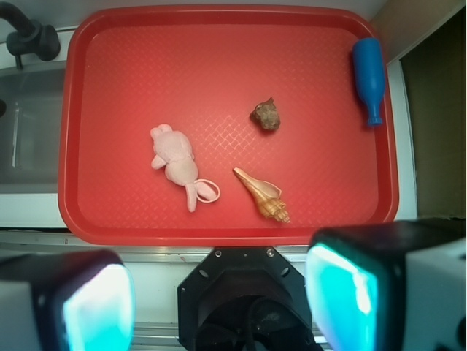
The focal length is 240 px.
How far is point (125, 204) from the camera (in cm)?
28.7
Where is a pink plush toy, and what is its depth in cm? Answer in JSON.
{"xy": [176, 161], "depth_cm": 25.9}
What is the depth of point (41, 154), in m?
0.290
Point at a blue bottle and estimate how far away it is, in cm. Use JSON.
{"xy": [368, 77], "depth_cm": 28.2}
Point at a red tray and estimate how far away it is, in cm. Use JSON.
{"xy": [132, 66], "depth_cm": 29.9}
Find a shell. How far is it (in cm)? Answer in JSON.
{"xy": [263, 195], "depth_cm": 27.2}
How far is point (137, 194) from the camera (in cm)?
28.8
